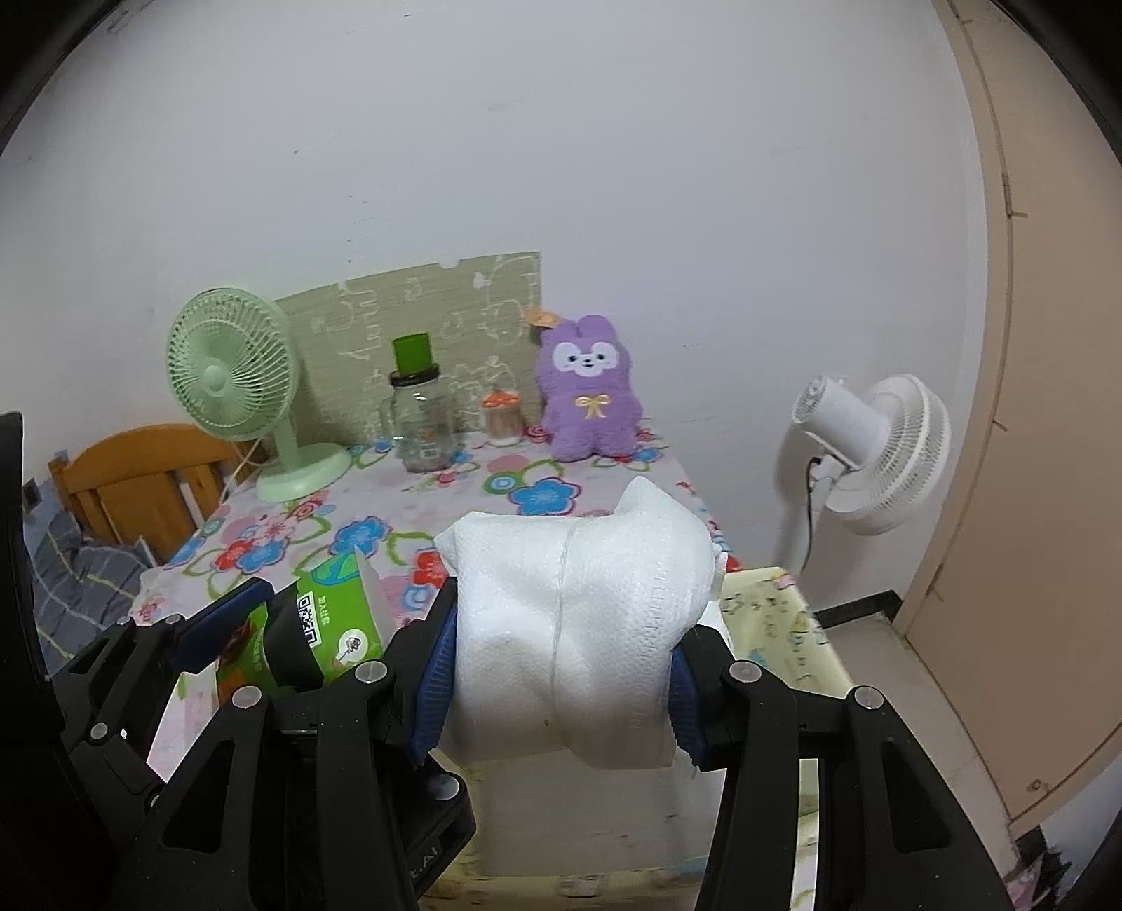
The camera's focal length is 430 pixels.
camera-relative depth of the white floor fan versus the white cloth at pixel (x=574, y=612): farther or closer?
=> farther
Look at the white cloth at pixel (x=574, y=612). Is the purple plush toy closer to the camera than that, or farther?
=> farther
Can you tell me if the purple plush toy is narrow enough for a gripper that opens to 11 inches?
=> yes
